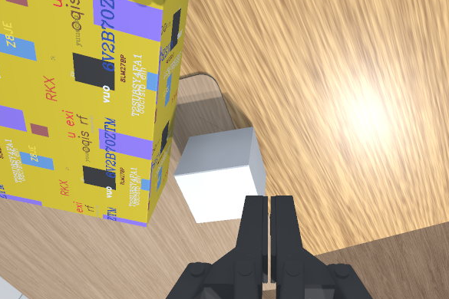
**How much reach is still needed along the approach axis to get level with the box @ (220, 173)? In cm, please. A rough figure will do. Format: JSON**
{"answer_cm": 10}

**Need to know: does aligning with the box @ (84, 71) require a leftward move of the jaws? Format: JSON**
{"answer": true}

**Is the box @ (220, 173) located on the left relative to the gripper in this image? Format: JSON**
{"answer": true}

